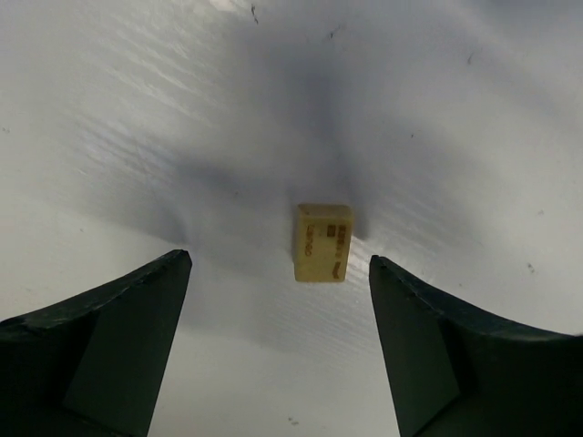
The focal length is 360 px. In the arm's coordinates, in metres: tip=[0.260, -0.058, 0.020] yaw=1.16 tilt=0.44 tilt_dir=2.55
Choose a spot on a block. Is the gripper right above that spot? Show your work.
Block: pixel (324, 225)
Where the gripper would land: (275, 247)
Offset right in the image ≈ 0.020 m
Offset up in the image ≈ 0.017 m
Image right, in the arm's axes = (cos(yaw), sin(yaw)) = (cos(1.16), sin(1.16)) = (0.399, 0.917)
Image up, in the arm's axes = (-sin(yaw), cos(yaw)) = (-0.917, 0.399)
Move = offset right * image right + offset up * image up = 0.020 * (0.399, 0.917) + 0.017 * (-0.917, 0.399) = (-0.008, 0.025) m
Target = tip + move = (0.260, -0.058) + (-0.008, 0.025) = (0.252, -0.033) m
Length of the move = sqrt((-0.008)^2 + 0.025^2) = 0.026 m
Lined up (within 0.02 m)? 0.026 >= 0.02, so no
